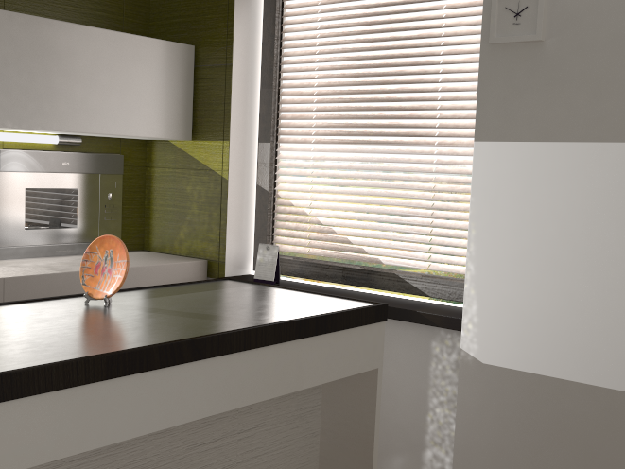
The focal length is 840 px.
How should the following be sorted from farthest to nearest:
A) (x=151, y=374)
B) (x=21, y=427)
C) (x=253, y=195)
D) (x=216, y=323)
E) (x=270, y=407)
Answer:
(x=253, y=195)
(x=270, y=407)
(x=216, y=323)
(x=151, y=374)
(x=21, y=427)

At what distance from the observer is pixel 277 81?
12.5 ft

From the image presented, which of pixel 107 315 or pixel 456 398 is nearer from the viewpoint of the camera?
pixel 107 315

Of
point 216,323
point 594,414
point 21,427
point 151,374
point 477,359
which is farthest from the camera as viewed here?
point 477,359

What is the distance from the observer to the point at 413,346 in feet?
10.6

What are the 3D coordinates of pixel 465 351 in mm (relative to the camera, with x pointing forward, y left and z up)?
(2958, -534, -409)

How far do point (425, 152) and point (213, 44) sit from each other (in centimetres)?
112

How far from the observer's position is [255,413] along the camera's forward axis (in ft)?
7.93

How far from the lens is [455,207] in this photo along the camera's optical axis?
130 inches

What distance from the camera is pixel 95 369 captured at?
1.67 meters

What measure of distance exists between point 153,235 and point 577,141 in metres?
2.15

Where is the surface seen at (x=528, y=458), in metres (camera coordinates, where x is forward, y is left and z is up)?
(2.83, -0.72, -0.75)

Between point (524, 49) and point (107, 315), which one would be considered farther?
point (524, 49)

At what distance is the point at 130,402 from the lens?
5.77 ft

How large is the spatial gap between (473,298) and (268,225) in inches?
47.9

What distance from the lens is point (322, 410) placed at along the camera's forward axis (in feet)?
8.76

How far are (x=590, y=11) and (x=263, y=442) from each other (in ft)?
5.44

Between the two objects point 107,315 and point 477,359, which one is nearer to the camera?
point 107,315

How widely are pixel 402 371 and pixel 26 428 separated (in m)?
1.92

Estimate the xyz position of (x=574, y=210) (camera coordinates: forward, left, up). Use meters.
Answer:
(2.71, -0.83, 0.08)

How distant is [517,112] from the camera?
2815 mm

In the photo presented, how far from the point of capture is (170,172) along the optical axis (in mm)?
3994

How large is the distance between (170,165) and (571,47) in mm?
1991
